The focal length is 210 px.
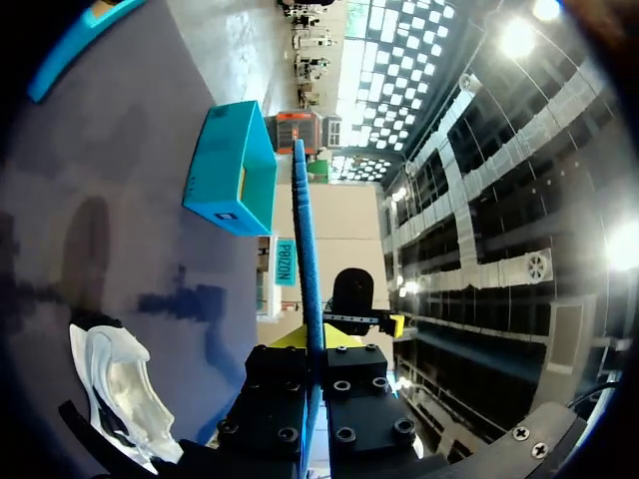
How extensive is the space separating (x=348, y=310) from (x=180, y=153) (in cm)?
46.9

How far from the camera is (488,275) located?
4.043 meters

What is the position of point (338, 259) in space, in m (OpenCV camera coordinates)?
(0.253, 0.183, 2.500)

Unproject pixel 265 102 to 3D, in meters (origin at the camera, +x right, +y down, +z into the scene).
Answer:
(-1.035, -2.805, 3.383)

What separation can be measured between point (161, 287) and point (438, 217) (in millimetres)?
7374

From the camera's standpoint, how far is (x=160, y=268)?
0.325 metres

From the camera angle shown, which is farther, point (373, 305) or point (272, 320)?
point (373, 305)

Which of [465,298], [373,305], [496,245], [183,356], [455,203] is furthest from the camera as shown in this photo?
[455,203]

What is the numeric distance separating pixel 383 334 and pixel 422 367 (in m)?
6.205

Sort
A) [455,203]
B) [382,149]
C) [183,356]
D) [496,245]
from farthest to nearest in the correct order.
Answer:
[382,149] > [455,203] > [496,245] > [183,356]

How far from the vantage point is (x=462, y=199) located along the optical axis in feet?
16.849

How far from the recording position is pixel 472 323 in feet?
14.475

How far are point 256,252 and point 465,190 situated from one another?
6.388 meters

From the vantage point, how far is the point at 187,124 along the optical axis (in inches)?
14.17

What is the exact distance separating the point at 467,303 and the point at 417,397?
407.6 centimetres

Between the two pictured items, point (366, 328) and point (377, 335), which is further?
point (377, 335)

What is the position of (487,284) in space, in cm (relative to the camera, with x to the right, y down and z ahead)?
(433.6, 103.0, 402.3)

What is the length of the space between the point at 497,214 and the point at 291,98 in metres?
7.071

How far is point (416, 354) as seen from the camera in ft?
21.532

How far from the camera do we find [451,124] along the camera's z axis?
525.0 centimetres

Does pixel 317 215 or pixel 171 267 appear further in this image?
pixel 317 215

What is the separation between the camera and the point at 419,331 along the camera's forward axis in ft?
21.636

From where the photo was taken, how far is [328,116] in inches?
125.39
